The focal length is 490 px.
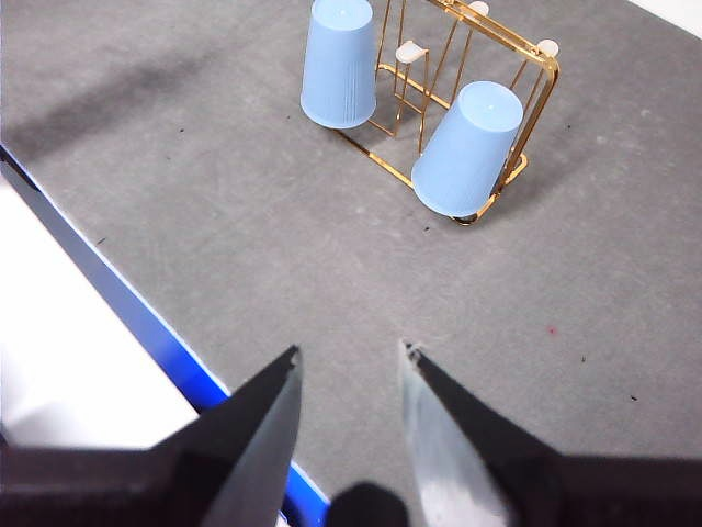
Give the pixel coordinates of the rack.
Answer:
(538,77)

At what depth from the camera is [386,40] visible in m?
0.652

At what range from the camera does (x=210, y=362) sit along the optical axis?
0.438 m

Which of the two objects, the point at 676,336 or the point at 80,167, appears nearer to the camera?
the point at 676,336

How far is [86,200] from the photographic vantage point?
0.504 meters

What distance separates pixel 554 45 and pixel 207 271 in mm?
384

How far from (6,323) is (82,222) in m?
0.114

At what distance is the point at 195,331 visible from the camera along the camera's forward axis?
450 millimetres

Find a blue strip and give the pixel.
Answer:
(144, 318)

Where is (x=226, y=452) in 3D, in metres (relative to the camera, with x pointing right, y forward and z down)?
(-0.021, 0.077, 0.030)

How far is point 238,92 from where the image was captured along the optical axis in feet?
1.936

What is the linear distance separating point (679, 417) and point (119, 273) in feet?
1.744

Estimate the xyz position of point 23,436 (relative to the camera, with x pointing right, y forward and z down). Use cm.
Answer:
(-27.3, 40.1, 14.2)

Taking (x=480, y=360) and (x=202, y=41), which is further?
(x=202, y=41)

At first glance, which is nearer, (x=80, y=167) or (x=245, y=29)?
(x=80, y=167)

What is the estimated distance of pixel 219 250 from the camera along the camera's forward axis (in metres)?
0.490

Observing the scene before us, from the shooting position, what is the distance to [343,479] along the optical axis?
404mm

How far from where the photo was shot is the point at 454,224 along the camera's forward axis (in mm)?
526

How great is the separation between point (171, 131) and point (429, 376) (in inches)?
20.77
